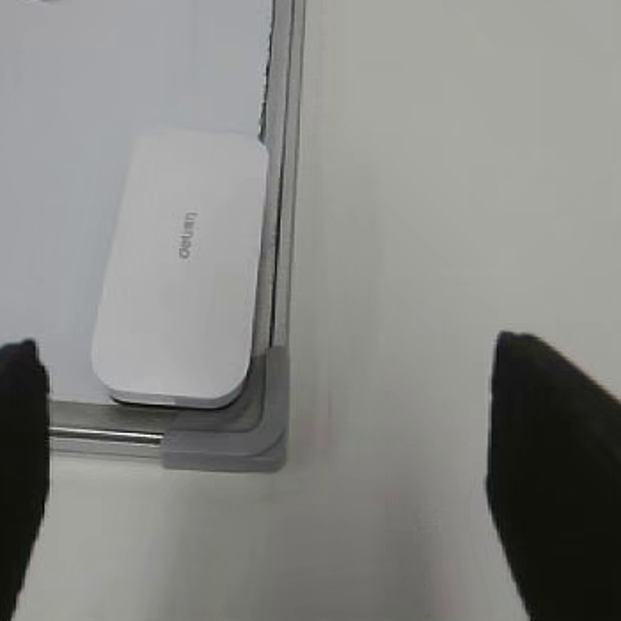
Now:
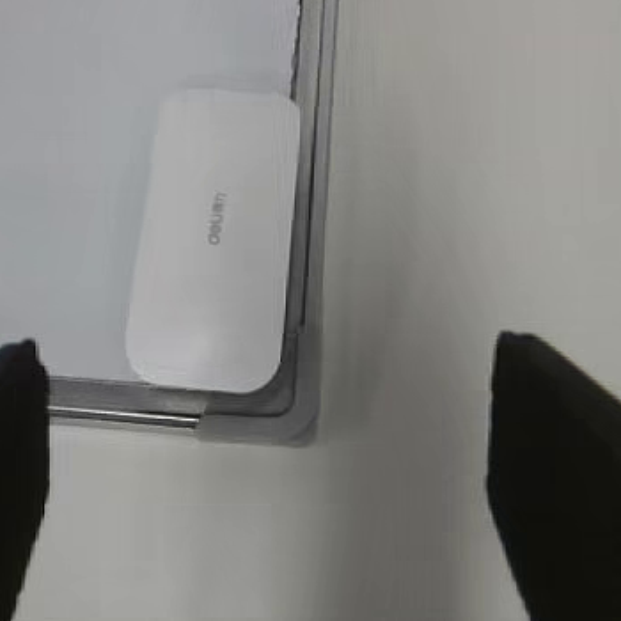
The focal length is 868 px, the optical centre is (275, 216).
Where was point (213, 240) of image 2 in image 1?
[184, 254]
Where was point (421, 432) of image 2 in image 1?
[394, 455]
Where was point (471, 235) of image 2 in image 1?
[435, 271]
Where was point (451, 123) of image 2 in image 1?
[411, 175]
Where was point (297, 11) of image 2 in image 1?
[263, 81]
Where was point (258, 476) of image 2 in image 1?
[225, 500]
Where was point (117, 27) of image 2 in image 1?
[95, 91]
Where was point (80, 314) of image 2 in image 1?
[45, 339]
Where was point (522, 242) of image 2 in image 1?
[485, 278]
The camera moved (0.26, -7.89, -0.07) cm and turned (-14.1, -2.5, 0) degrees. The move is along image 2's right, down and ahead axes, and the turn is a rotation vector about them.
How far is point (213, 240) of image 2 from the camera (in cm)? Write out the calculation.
In image 1: (184, 254)
Lens distortion: small
Corrected for the turn = (184, 254) rotated by (14.1, 2.5, 0) degrees = (221, 38)
Shift in y = 38 − 240 = -202 px
Pixels from centre = 38 − 216 = -178 px
Depth = (focal length × move down − pixels from centre × move ahead) / shift = (868 × (-7.89) − (-178) × (-0.07)) / (-202) = (-6848.52 − 12.46) / (-202) = -6860.98 / (-202) = 34.0 cm
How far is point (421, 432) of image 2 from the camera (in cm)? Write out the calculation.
In image 1: (394, 455)
Lens distortion: small
Corrected for the turn = (394, 455) rotated by (14.1, 2.5, 0) degrees = (428, 236)
Shift in y = 236 − 432 = -196 px
Pixels from centre = 236 − 216 = 20 px
Depth = (focal length × move down − pixels from centre × move ahead) / shift = (868 × (-7.89) − 20 × (-0.07)) / (-196) = (-6848.52 − (-1.4)) / (-196) = -6847.12 / (-196) = 34.9 cm
